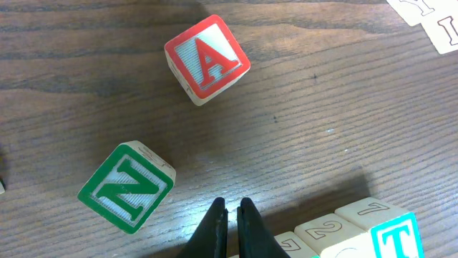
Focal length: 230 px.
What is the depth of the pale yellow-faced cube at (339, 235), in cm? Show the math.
Real size ≈ 3.7 cm
Edge pixels: (297, 235), (368, 235)
Size in pixels = 368 − 297 = 71 px
Depth = focal length × real size / size in pixels = 230 × 3.7 / 71 = 12.0 cm
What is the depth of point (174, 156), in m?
0.13
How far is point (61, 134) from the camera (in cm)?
11.8
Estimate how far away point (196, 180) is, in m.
0.13
